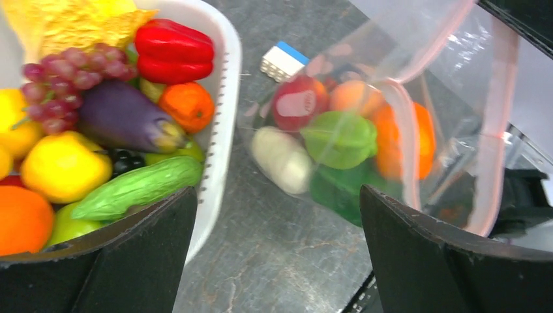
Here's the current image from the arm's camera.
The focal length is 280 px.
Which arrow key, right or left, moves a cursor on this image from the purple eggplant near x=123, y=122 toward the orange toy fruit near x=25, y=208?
left
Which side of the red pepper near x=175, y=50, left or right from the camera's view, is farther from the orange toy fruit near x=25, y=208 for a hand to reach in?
right
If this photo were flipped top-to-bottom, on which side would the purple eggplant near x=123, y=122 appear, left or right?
left
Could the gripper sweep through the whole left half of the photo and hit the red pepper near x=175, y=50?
yes
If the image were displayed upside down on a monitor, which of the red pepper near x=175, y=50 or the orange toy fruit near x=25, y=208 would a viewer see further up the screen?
the orange toy fruit
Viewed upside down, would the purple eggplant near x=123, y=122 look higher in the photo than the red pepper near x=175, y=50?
yes
